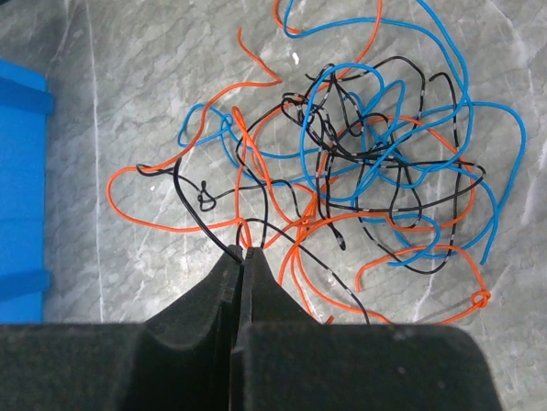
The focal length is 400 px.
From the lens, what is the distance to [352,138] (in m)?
0.233

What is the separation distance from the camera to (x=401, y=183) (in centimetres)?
22.5

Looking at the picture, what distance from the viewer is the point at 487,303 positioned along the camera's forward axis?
21.4cm

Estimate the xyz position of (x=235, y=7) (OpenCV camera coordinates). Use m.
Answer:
(-0.025, -0.128, 0.256)

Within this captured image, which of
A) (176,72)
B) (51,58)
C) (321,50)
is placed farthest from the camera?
(51,58)

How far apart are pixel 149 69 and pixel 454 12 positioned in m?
0.195

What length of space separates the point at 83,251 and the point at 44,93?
0.124 m

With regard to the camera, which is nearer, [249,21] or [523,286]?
[523,286]

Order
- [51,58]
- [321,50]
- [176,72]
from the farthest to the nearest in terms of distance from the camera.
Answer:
1. [51,58]
2. [176,72]
3. [321,50]

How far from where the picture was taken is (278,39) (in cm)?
24.7

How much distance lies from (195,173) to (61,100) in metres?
0.133

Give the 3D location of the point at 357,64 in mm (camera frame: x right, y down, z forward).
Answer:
(47, -79, 225)

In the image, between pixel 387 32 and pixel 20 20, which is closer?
pixel 387 32

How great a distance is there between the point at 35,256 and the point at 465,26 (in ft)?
1.075

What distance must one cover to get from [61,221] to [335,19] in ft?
0.802

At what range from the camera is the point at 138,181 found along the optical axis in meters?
0.281

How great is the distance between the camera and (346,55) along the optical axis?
235 mm

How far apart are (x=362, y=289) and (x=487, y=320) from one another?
66 millimetres

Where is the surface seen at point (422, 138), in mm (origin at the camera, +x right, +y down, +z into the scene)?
(82, -37, 222)

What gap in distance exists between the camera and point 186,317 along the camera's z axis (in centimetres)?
8.0

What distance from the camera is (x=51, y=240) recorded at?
306 millimetres

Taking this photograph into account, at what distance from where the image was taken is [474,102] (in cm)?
21.1

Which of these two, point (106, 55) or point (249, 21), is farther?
point (106, 55)
